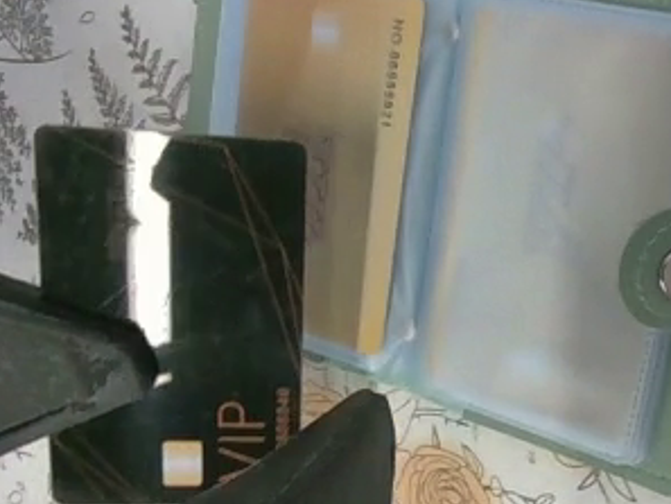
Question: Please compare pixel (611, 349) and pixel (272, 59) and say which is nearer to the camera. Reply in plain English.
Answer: It's pixel (611, 349).

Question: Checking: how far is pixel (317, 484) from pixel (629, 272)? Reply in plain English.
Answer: Estimated: 2.9 inches.

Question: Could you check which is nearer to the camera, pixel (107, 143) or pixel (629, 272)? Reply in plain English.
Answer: Going with pixel (629, 272).

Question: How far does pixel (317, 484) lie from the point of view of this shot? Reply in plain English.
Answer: About 4.2 inches.

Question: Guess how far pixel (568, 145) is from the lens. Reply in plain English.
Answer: About 7.9 inches from the camera.

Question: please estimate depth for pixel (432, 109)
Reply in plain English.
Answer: Roughly 8.8 inches from the viewpoint.

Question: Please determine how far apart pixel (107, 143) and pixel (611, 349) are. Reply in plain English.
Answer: Estimated: 4.5 inches.

